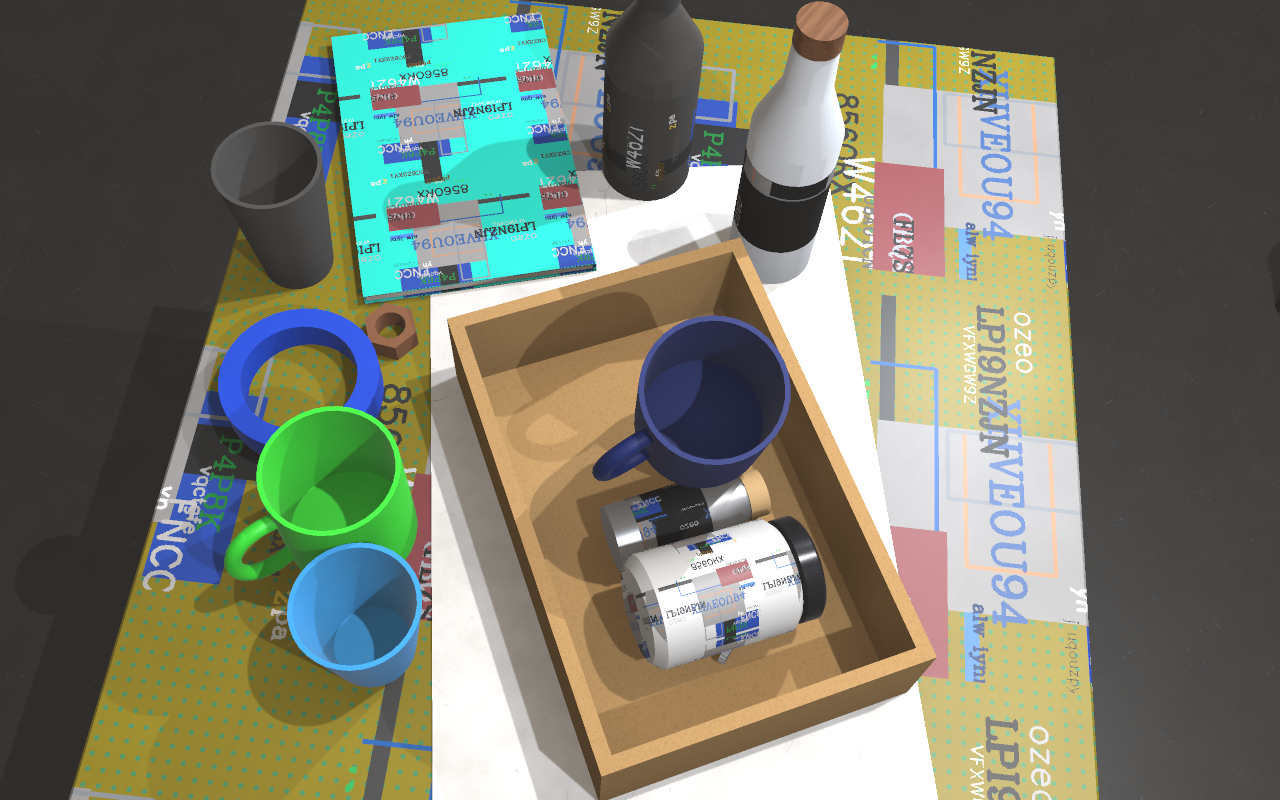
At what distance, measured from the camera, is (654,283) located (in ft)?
2.817

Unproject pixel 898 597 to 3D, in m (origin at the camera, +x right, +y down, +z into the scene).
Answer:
(0.149, 0.114, 0.752)

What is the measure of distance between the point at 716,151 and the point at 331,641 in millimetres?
460

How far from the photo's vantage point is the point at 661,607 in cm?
73.5

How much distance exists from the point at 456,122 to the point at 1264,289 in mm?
1220

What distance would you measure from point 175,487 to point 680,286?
0.355 m

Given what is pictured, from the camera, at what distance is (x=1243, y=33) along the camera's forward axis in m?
1.937

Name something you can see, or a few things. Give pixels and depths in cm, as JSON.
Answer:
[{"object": "cup", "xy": [274, 178], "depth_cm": 88.8}, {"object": "book", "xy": [458, 158], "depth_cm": 96.4}]

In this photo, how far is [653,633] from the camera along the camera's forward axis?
0.740 m

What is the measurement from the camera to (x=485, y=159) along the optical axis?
96.5 centimetres

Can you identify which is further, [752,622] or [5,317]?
[5,317]

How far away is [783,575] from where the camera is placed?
2.475 feet

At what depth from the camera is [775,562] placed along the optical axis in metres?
0.756

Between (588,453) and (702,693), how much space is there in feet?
0.575

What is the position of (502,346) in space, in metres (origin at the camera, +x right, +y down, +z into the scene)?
(-0.091, -0.035, 0.861)

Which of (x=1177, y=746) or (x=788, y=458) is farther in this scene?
(x=1177, y=746)

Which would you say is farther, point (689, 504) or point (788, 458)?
point (788, 458)

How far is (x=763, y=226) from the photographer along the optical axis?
0.879 meters
